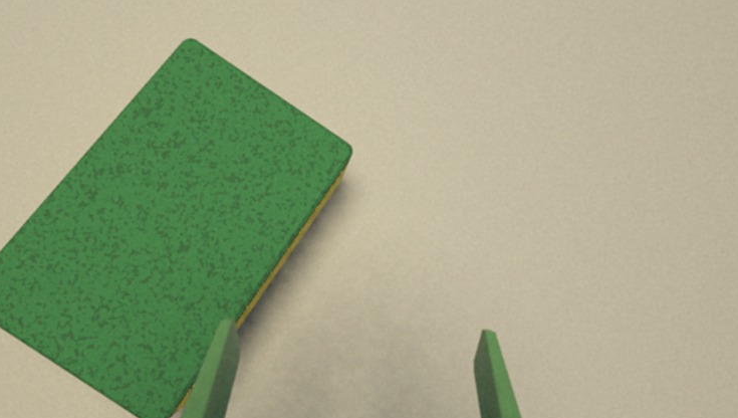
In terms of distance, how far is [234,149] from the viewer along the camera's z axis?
15.5cm

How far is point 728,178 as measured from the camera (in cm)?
22.0

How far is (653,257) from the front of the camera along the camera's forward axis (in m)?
0.207

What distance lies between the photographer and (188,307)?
0.144 meters

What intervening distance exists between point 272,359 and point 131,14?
0.135m

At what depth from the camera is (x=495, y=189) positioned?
0.202 metres

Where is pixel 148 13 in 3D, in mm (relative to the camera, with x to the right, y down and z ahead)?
(-82, -72, 193)

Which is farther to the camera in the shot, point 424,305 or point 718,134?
point 718,134

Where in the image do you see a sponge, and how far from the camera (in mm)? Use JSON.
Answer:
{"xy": [164, 232], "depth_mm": 147}

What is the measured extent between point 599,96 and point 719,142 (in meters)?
0.057

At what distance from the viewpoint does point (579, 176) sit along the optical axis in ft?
0.685

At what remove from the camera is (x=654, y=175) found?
214 mm

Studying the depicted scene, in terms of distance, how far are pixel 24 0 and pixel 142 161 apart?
3.63 inches

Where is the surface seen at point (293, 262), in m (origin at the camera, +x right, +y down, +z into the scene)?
(-0.027, 0.019, 0.184)

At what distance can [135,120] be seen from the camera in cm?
15.2

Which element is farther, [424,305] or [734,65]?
[734,65]

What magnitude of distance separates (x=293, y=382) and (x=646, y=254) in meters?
0.144

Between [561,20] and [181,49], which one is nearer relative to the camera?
[181,49]
